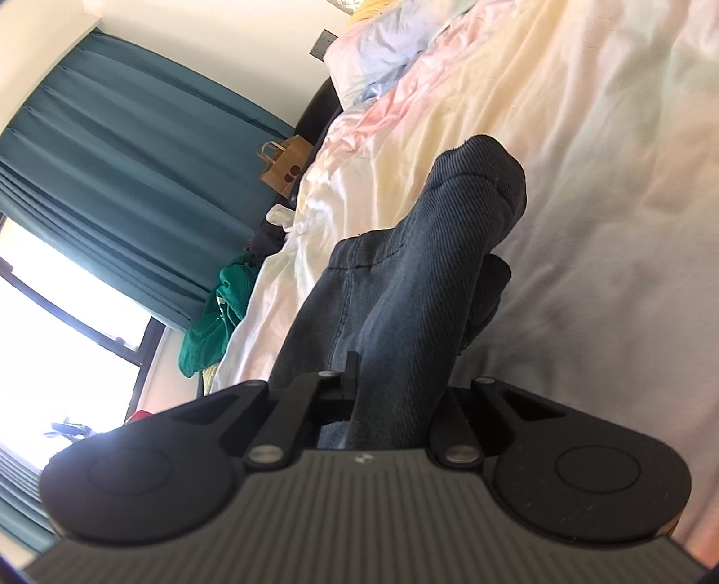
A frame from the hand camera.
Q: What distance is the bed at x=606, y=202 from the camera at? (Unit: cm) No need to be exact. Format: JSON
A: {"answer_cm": 13}
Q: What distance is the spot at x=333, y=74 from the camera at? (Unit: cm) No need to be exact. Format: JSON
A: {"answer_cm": 88}
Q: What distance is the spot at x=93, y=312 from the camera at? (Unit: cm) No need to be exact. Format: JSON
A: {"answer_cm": 135}
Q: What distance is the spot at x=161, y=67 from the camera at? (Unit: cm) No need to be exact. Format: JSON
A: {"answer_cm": 144}
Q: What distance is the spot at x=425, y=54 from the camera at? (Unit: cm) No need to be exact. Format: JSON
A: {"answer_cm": 46}
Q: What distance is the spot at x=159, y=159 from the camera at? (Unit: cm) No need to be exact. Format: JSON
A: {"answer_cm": 145}
